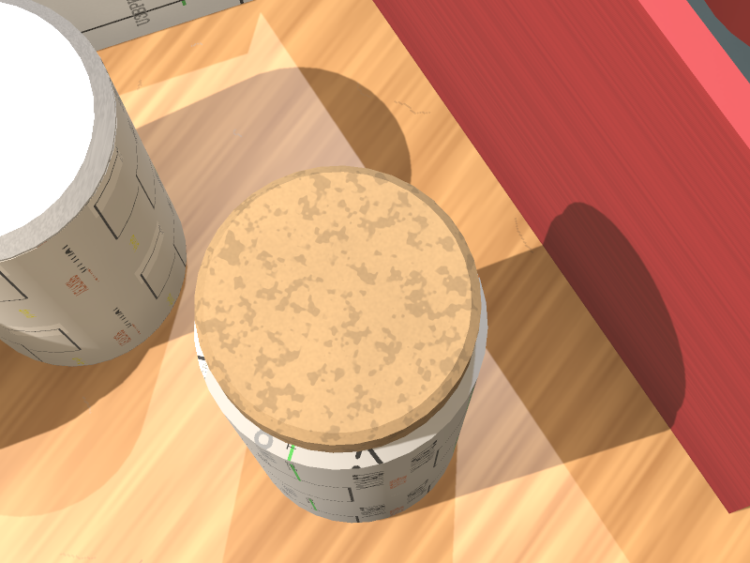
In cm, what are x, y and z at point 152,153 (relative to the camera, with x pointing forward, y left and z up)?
(44.0, 7.0, 4.0)

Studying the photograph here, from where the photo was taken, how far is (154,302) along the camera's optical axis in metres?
0.402

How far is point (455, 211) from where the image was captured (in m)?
0.434

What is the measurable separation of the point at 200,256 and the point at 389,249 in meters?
0.167

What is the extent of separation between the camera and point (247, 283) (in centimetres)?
27.3

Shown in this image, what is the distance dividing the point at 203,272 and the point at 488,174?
0.180 metres

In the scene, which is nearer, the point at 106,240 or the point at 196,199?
the point at 106,240

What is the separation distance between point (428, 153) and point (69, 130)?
0.153m

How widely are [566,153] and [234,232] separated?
0.115 m

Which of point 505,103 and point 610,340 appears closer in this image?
point 505,103

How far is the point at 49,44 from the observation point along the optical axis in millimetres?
318

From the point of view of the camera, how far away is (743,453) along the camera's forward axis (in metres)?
0.365

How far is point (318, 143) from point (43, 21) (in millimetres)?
135

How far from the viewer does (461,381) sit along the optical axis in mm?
285

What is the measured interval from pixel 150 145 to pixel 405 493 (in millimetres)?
149

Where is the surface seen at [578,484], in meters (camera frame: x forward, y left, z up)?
(0.413, -0.060, -0.060)

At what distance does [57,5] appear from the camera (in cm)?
41.3

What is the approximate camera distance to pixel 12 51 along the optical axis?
1.041 feet

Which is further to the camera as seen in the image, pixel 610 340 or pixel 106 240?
pixel 610 340

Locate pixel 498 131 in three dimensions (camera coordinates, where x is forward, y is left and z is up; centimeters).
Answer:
(40.5, -3.6, 4.3)

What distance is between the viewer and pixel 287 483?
0.344 m

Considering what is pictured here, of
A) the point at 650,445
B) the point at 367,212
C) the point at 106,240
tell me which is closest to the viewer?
the point at 367,212

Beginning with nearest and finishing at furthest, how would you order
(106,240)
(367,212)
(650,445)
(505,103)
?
(367,212) < (106,240) < (505,103) < (650,445)
